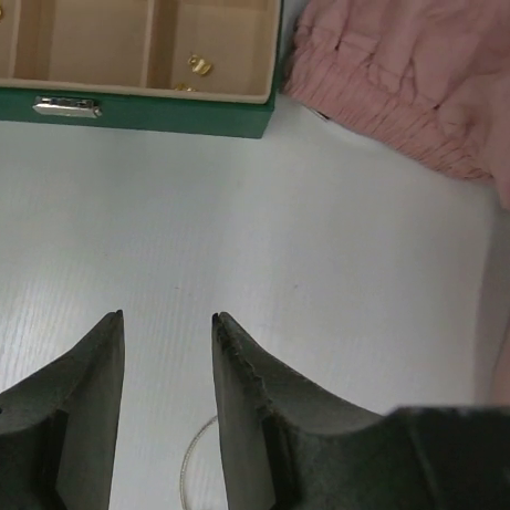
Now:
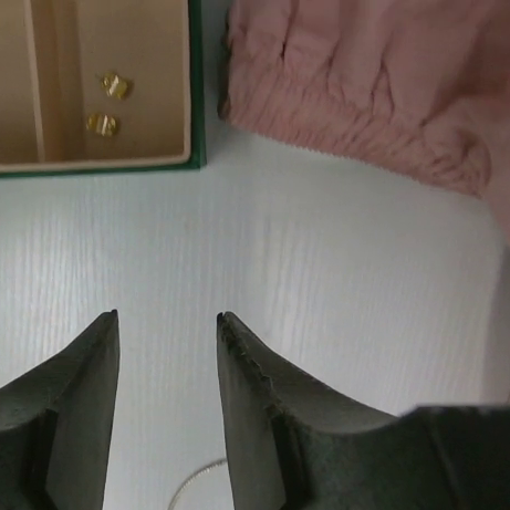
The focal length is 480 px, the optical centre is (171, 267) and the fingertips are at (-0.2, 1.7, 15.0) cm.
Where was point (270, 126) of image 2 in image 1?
[321, 102]
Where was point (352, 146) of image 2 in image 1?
[380, 127]
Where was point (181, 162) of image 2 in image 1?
[262, 102]
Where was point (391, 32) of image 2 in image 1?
[418, 35]
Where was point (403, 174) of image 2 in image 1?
[416, 158]
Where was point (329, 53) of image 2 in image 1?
[371, 50]
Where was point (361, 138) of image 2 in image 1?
[388, 120]
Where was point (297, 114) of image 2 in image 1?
[342, 94]
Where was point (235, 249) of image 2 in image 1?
[273, 211]
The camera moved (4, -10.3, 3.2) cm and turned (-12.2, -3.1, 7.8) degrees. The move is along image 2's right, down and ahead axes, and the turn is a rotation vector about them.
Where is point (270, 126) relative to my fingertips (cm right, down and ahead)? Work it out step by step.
Match in image 1: (321, 102)
Lens distortion: small
Corrected for the turn = (321, 102) rotated by (12.2, 3.1, -7.8) degrees = (334, -52)
Shift in y = -52 - 126 = -178 px
Pixels from centre = -52 - 267 = -319 px
Depth = (focal length × move down - pixels from centre × move ahead) / shift = (480 × (-10.3) - (-319) × 3.2) / (-178) = (-4944 - (-1020.8)) / (-178) = -3923.2 / (-178) = 22.0 cm
Right of the camera = (x - centre x) × depth / focal length = (270 - 171) × 22.0 / 480 = 4.5 cm
Down from the camera = (y - centre y) × depth / focal length = (126 - 267) × 22.0 / 480 = -6.5 cm
Offset = (right, down, depth) - fingertips = (4.5, -6.5, 22.0) - (-0.2, 1.7, 15.0) = (4.7, -8.2, 7.0) cm
Between the fingers? no
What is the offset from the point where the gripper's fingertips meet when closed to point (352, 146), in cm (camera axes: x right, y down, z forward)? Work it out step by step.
Match in image 1: (380, 127)
Lens distortion: small
Corrected for the turn = (380, 127) rotated by (12.2, 3.1, -7.8) degrees = (403, -32)
Shift in y = -32 - 146 = -178 px
Pixels from centre = -32 - 267 = -299 px
Depth = (focal length × move down - pixels from centre × move ahead) / shift = (480 × (-10.3) - (-299) × 3.2) / (-178) = (-4944 - (-956.8)) / (-178) = -3987.2 / (-178) = 22.4 cm
Right of the camera = (x - centre x) × depth / focal length = (352 - 171) × 22.4 / 480 = 8.4 cm
Down from the camera = (y - centre y) × depth / focal length = (146 - 267) × 22.4 / 480 = -5.6 cm
Offset = (right, down, depth) - fingertips = (8.4, -5.6, 22.4) - (-0.2, 1.7, 15.0) = (8.6, -7.3, 7.4) cm
Between the fingers? no
